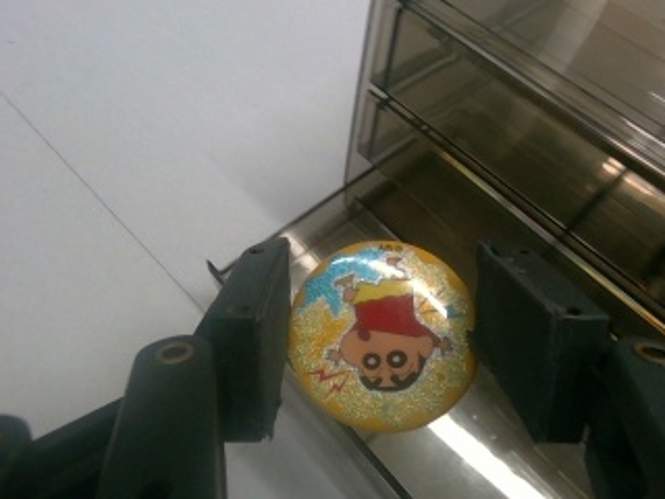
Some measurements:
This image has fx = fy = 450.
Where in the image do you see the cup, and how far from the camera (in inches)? not in the image
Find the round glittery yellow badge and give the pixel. (383, 335)
